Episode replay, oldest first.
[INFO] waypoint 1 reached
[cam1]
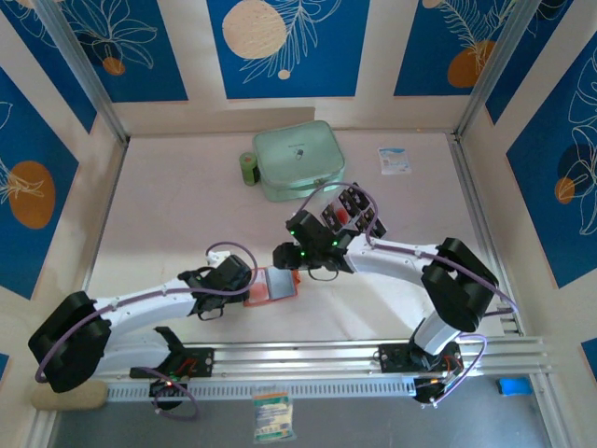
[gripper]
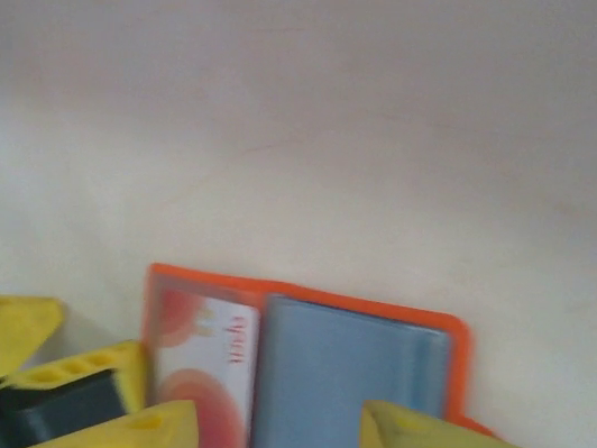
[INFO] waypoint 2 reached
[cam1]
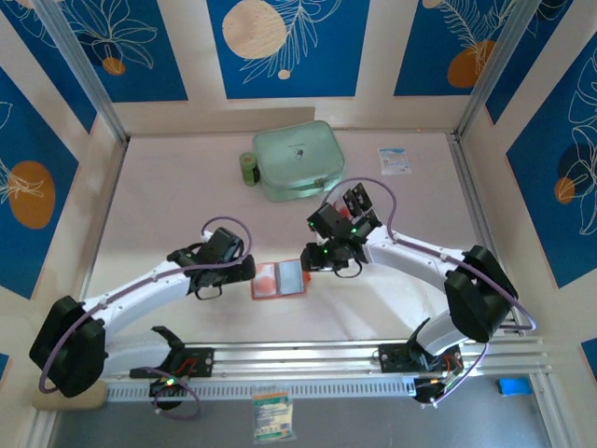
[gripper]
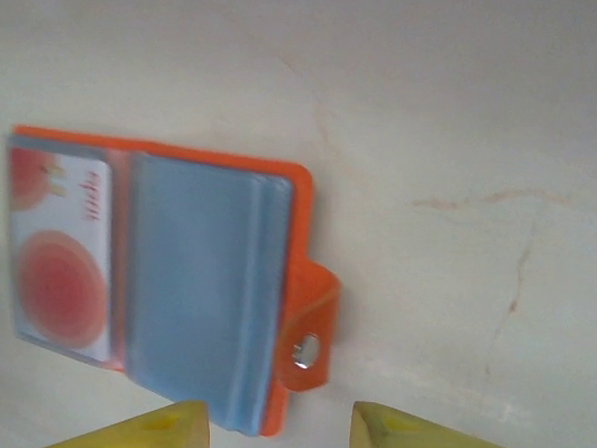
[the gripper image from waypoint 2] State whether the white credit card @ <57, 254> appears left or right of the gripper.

left

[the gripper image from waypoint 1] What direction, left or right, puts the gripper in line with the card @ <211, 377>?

left

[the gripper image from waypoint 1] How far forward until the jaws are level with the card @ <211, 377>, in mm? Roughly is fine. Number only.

72

